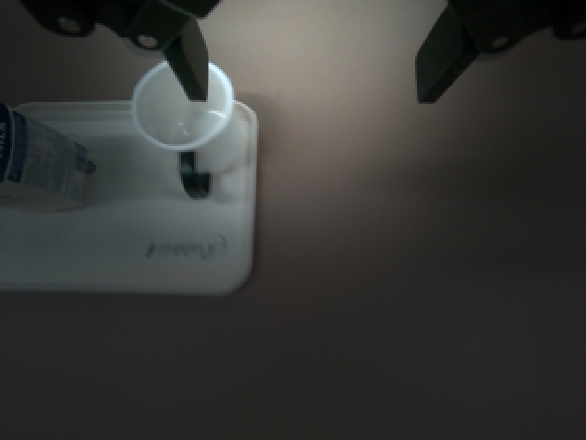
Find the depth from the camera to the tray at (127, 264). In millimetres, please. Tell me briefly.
Close to 384 mm.
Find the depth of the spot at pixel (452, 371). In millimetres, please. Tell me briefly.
I'd estimate 347 mm.
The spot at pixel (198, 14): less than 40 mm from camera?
no
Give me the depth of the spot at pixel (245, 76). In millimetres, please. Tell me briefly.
Estimated at 432 mm.
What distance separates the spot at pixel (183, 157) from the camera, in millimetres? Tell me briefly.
328 mm or so.
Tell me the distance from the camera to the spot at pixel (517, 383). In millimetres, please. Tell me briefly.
That's 342 mm.
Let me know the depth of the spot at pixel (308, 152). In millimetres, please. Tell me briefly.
Roughly 406 mm.
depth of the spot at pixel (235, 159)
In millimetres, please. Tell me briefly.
Depth: 405 mm.
